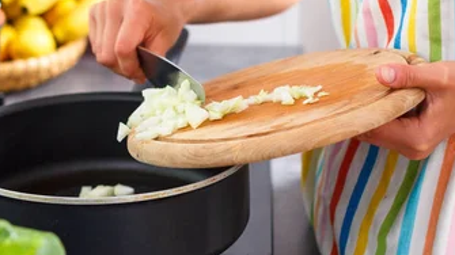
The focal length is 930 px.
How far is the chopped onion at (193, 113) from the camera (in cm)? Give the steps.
Endpoints: (116, 133), (320, 86)
Actual size ≈ 20.9 cm
Apparent size = √((320 - 116)² + (133 - 86)²) = 209 px
Distance from the camera = focal length · actual size / apparent size = 930 · 20.9 / 209 = 93.0 cm
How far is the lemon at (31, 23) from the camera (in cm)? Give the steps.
Endpoints: (13, 23), (46, 22)
Actual size ≈ 5.8 cm
Apparent size = √((46 - 13)² + (23 - 22)²) = 33 px
Distance from the camera = focal length · actual size / apparent size = 930 · 5.8 / 33 = 163.5 cm
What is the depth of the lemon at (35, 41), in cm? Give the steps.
Endpoints: (8, 49), (55, 41)
Actual size ≈ 8.2 cm
Apparent size = √((55 - 8)² + (49 - 41)²) = 48 px
Distance from the camera = focal length · actual size / apparent size = 930 · 8.2 / 48 = 158.9 cm
